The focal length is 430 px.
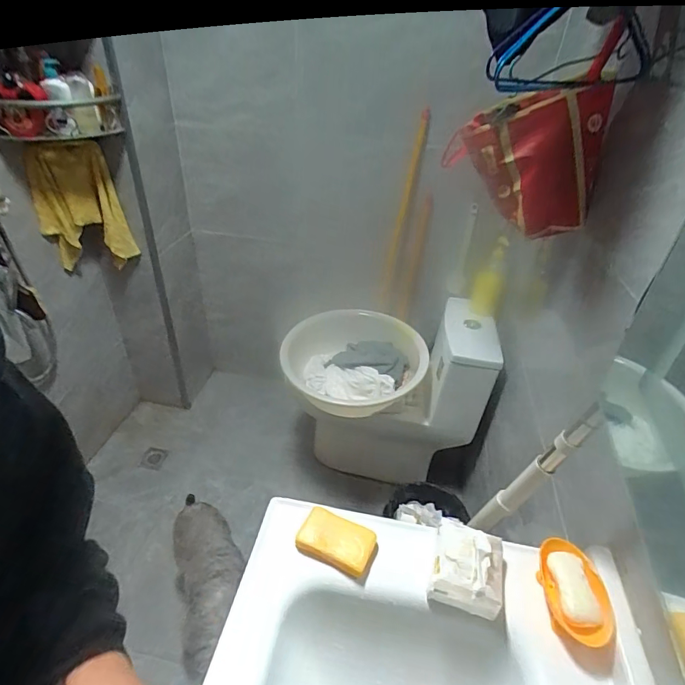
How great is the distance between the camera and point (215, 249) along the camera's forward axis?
5.686ft

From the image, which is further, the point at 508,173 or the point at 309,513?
the point at 508,173

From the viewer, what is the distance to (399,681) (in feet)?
1.91

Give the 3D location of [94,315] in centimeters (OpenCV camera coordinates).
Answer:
(-91.5, -9.8, 160.4)

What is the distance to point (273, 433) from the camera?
175.5 centimetres

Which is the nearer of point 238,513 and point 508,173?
point 508,173

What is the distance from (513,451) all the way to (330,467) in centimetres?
71.2

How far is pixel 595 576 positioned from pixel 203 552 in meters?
0.88

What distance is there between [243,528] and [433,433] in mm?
704

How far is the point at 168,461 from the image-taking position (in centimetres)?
162.5

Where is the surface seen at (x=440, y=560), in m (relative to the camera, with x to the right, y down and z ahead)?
(0.131, 0.290, 0.579)

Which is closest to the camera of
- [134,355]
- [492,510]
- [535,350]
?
[492,510]

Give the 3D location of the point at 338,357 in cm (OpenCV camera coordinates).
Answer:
(-1.4, 5.2, 149.7)

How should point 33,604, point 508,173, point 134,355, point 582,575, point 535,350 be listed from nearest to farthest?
point 33,604, point 582,575, point 508,173, point 535,350, point 134,355

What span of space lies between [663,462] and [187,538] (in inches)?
49.70

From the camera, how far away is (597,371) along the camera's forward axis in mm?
1385

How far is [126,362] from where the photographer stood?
168.1 centimetres

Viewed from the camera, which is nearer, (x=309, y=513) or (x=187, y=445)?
(x=309, y=513)

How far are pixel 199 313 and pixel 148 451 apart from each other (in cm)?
60.6

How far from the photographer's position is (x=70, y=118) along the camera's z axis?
114.3 cm

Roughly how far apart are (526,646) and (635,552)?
182 millimetres

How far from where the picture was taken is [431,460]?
1.52m

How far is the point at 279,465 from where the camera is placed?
164.4 centimetres
